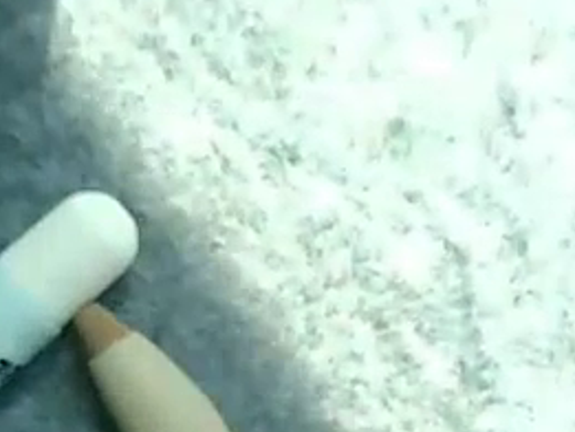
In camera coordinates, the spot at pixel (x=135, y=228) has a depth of 12.4 cm.
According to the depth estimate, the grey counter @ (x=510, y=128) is 13.0 cm from the camera.
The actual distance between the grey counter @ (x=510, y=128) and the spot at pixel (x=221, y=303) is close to 4.3 cm.
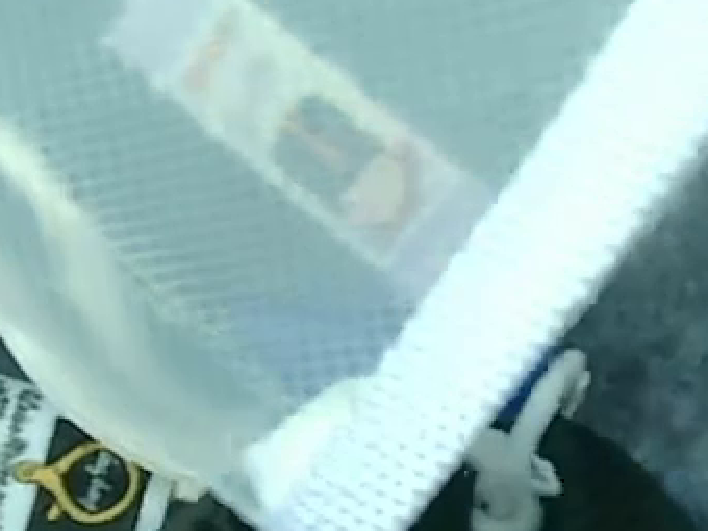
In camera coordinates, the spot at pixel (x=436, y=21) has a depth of 11.3 cm.
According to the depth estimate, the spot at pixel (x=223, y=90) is 12.4 cm from the camera.
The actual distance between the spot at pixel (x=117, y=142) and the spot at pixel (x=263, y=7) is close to 2.5 cm.
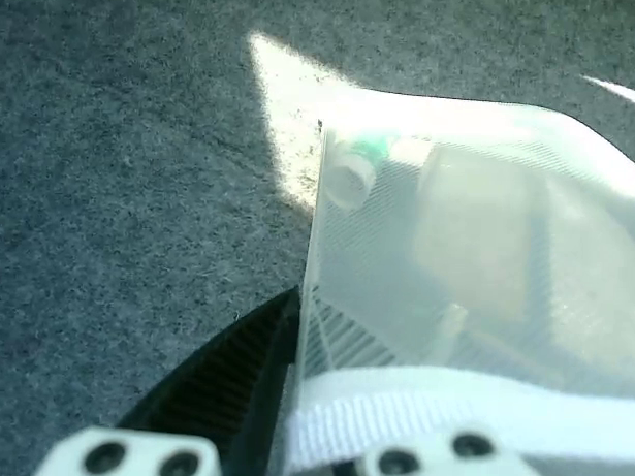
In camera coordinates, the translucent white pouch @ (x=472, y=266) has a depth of 25.3 cm.
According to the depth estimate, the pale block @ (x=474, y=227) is 25.8 cm from the camera.
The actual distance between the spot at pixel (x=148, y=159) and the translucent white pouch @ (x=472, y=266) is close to 18.6 cm.
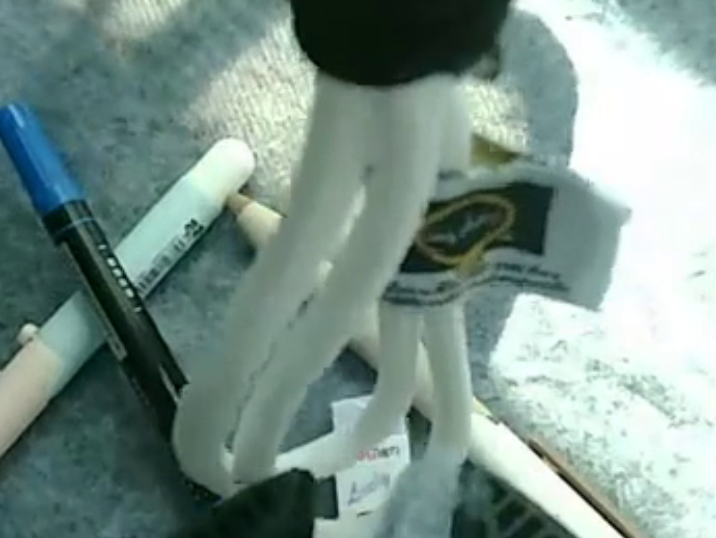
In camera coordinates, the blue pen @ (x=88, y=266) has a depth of 20.0 cm.
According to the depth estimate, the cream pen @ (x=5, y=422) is 20.1 cm from the camera.
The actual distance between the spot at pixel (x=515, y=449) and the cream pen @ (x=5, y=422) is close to 10.9 cm.
